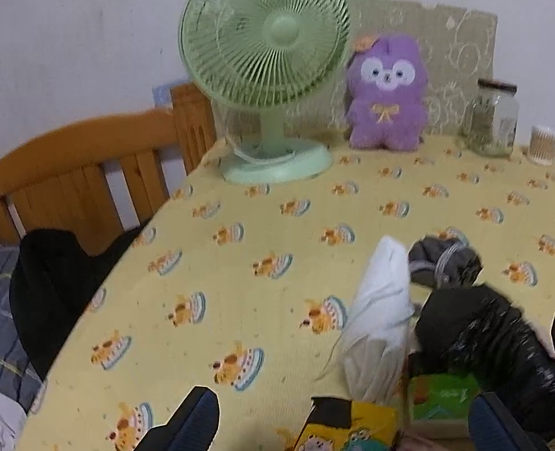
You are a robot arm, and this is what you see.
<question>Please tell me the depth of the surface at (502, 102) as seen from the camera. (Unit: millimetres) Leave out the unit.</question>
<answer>482</answer>
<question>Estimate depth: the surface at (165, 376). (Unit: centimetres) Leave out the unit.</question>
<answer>22.6</answer>
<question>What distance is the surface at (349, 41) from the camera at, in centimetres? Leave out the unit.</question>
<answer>41.6</answer>
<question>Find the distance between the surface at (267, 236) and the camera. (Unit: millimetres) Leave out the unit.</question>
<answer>369</answer>
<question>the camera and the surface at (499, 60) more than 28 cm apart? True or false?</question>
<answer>true</answer>
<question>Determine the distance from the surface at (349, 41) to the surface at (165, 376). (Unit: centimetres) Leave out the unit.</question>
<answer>43.2</answer>
